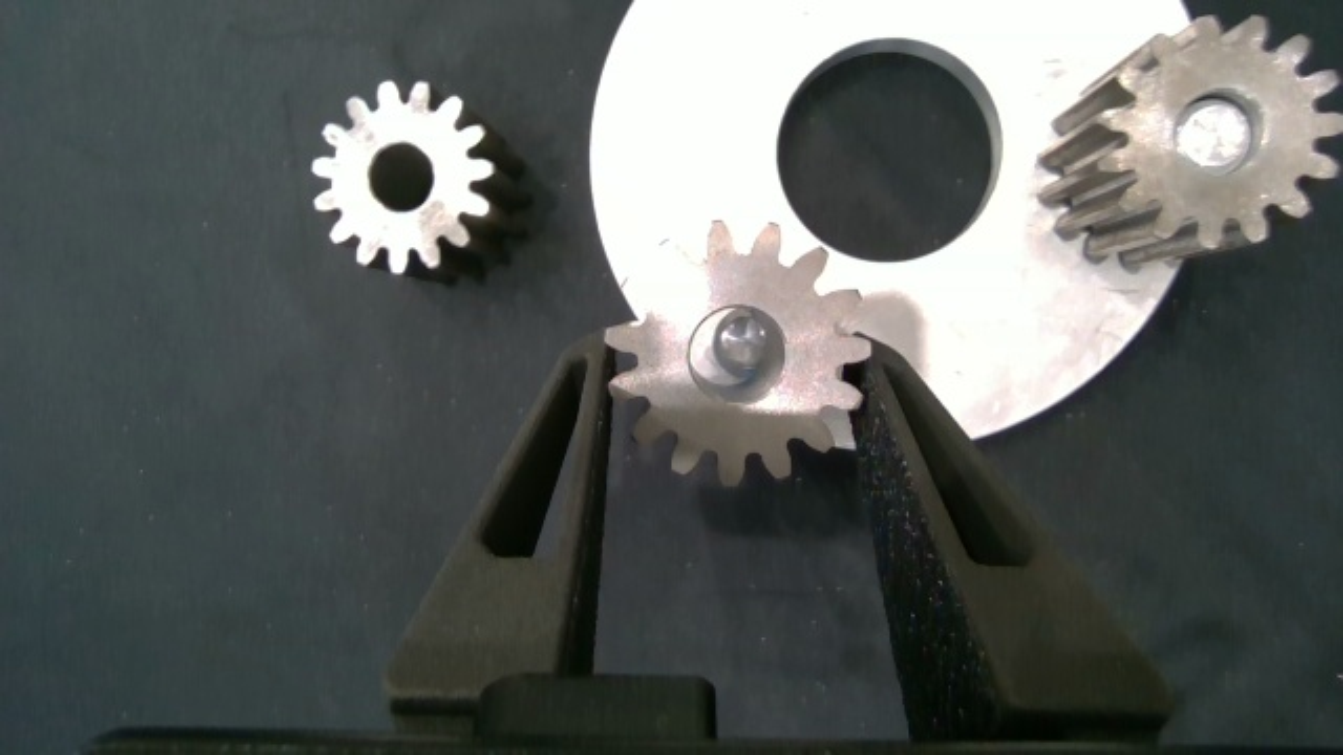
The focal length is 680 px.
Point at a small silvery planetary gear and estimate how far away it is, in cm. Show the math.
Position in the image: (739, 342)
Opposite edges: (716, 223), (755, 454)
Apparent size = √((755 − 716)² + (454 − 223)²) = 234 px
True size ≈ 3.8 cm
Depth = focal length × true size ÷ apparent size = 680 × 3.8 ÷ 234 = 11.0 cm
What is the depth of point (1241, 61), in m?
0.122
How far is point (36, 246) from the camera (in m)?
0.184
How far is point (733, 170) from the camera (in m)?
0.160
